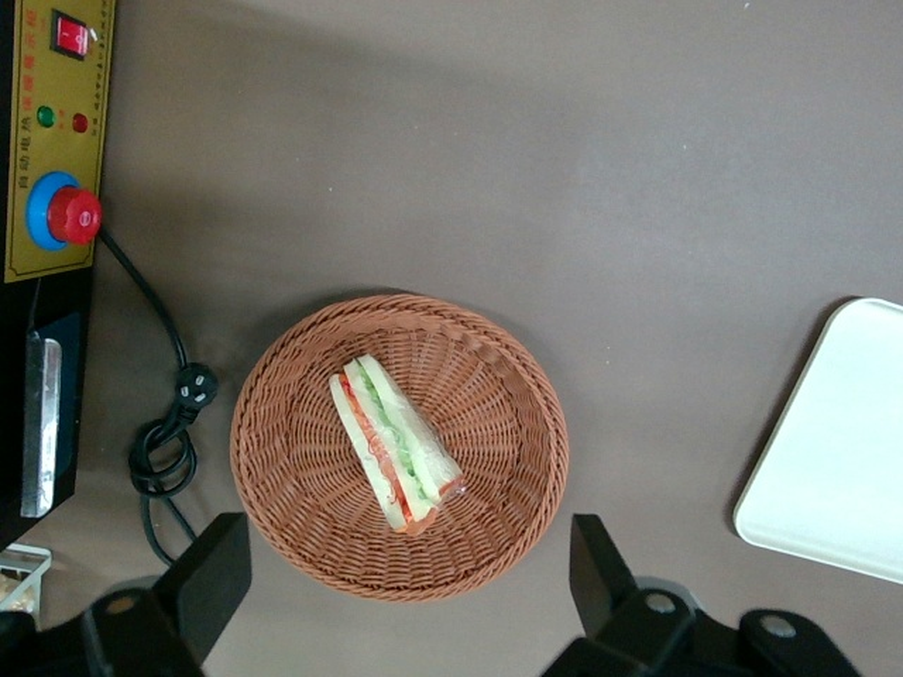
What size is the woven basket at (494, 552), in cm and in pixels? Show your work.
True size ~ 29.2 cm
Edges: (238, 398), (560, 499)
Size in pixels = sqrt((560 - 238)**2 + (499 - 398)**2) = 337 px
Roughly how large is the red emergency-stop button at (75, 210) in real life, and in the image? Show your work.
True size ~ 4.1 cm
Edges: (68, 243), (81, 188)
Size in pixels = sqrt((81 - 68)**2 + (243 - 188)**2) = 57 px
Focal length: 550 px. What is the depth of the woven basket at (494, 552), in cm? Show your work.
Depth = focal length * true size / size in pixels = 550 * 29.2 / 337 = 47.7 cm
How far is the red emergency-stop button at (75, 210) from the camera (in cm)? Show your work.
Depth = focal length * true size / size in pixels = 550 * 4.1 / 57 = 39.6 cm
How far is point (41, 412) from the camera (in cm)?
40.6
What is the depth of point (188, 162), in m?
0.46
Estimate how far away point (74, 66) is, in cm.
39.2
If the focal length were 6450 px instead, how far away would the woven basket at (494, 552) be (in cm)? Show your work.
Depth = focal length * true size / size in pixels = 6450 * 29.2 / 337 = 558.9 cm
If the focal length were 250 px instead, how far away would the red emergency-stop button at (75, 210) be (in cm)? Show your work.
Depth = focal length * true size / size in pixels = 250 * 4.1 / 57 = 18.0 cm
